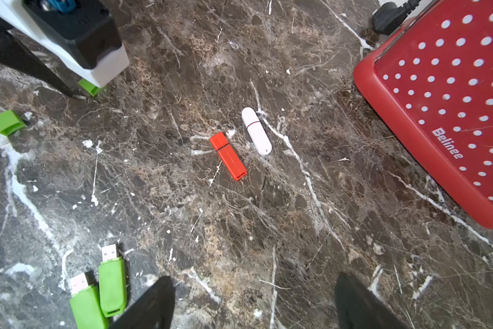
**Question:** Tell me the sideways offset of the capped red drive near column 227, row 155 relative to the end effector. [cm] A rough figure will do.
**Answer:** left by 3

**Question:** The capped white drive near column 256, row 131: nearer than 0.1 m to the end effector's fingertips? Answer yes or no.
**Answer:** No

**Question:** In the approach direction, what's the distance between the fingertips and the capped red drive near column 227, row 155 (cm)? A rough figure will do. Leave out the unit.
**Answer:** 15

